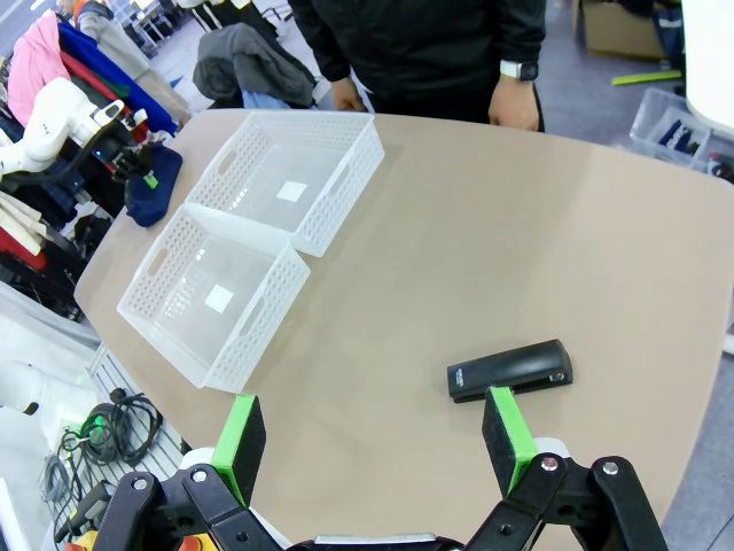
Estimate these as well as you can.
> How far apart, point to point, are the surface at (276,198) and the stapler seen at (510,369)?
47.3 centimeters or so.
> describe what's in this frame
A two-fingered gripper faces a tan table holding a stapler and two plastic baskets, with a person standing at the far side and clothes and other clutter around.
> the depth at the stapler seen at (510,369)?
That's 35.2 centimeters.
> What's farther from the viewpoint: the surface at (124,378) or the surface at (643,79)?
Probably the surface at (643,79).
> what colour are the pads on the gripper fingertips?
bright green
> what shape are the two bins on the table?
They're rectangular and open at the top.
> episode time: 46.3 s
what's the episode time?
46.3 s
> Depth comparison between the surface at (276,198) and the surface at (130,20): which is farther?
The surface at (130,20) is more distant.
